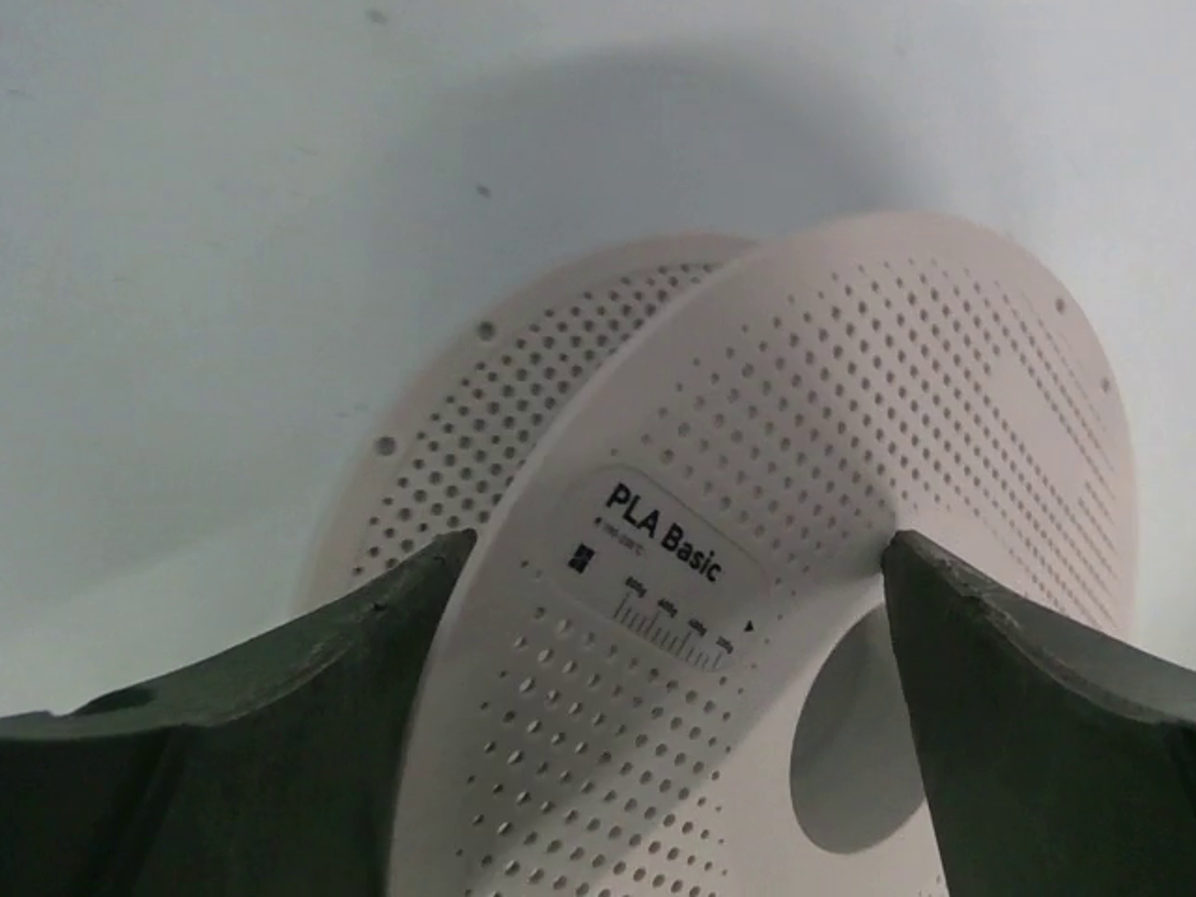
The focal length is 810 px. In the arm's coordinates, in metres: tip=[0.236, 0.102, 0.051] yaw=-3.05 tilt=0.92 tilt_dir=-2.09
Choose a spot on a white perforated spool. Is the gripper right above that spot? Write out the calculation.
White perforated spool: at (858, 397)
Spot straight below the gripper: (682, 552)
Gap right in the image ≈ 0.012 m
Gap up in the image ≈ 0.031 m
Image right, in the arm's axes = (cos(yaw), sin(yaw)) = (cos(-3.05), sin(-3.05)) = (-0.996, -0.091)
Image up, in the arm's axes = (-sin(yaw), cos(yaw)) = (0.091, -0.996)
Move = gap right × image right + gap up × image up = 0.012 × (-0.996, -0.091) + 0.031 × (0.091, -0.996) = (-0.009, -0.032) m
Target = tip + move = (0.236, 0.102) + (-0.009, -0.032) = (0.227, 0.070) m
Length of the move = √((-0.009)² + (-0.032)²) = 0.033 m
Lined up (within 0.02 m)? 0.033 ≥ 0.02, so no
